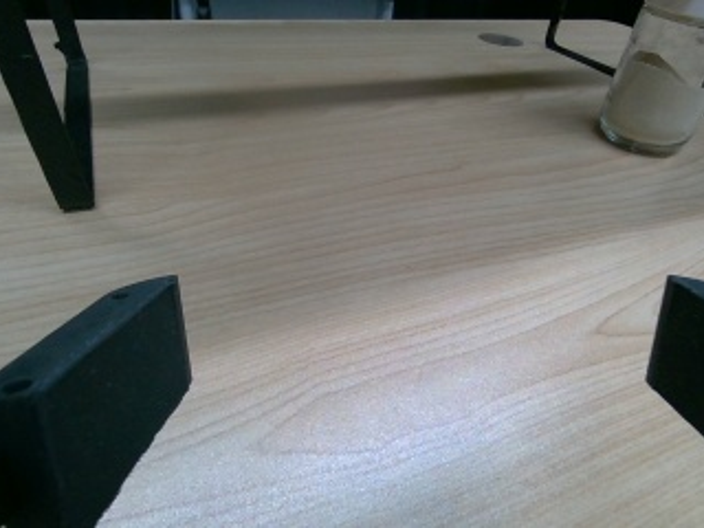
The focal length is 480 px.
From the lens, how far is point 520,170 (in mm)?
215

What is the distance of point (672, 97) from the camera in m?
0.22

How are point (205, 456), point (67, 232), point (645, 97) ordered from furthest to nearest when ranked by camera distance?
1. point (645, 97)
2. point (67, 232)
3. point (205, 456)

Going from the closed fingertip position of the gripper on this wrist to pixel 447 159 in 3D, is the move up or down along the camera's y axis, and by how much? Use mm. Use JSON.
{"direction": "up", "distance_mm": 55}

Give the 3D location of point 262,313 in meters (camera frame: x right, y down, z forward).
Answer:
(-0.025, 0.014, 0.134)

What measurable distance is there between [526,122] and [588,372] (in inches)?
7.00

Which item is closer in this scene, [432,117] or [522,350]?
[522,350]

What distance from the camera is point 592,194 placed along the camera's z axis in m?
0.20

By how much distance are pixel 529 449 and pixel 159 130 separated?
7.77 inches

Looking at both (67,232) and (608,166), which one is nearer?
(67,232)

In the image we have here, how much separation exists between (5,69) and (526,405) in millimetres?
167

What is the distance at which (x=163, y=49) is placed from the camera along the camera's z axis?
30.7 centimetres

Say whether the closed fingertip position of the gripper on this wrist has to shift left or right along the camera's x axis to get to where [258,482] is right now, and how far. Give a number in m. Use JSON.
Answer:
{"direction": "left", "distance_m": 0.033}

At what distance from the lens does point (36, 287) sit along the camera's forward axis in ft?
0.45

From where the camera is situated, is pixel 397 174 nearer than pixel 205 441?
No

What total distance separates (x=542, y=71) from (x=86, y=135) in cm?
29.7

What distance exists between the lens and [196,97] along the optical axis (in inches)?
9.83

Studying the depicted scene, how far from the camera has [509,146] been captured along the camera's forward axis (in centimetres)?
23.4

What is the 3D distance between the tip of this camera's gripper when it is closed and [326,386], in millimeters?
30

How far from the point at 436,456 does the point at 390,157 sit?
0.14 m

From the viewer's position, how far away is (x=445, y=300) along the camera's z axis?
0.14 metres

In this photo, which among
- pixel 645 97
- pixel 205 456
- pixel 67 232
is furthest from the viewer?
pixel 645 97

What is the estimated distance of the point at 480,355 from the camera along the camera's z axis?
0.418 ft

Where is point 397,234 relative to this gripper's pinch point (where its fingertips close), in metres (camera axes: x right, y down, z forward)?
(0.002, -0.018, 0.056)

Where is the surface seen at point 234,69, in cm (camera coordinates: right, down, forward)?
(-7.1, -11.7, 29.0)

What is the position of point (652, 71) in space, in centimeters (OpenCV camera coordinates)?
(14.2, -9.1, 21.8)

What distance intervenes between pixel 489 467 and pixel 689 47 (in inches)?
8.37
